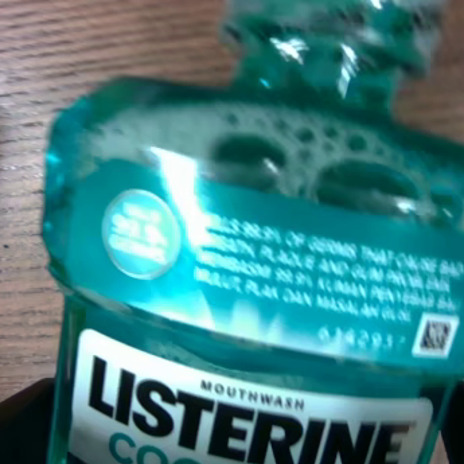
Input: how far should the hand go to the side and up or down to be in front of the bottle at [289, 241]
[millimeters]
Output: Right by 5 millimeters and up by 45 millimeters.
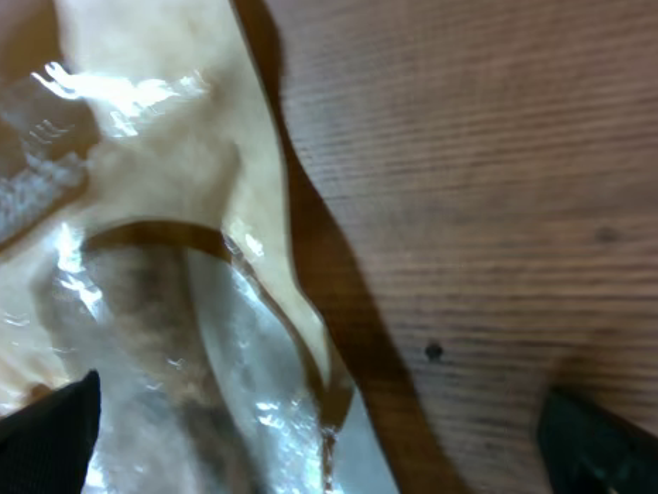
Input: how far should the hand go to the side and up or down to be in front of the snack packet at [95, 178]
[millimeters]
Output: Left by 70 millimeters and up by 29 millimeters.
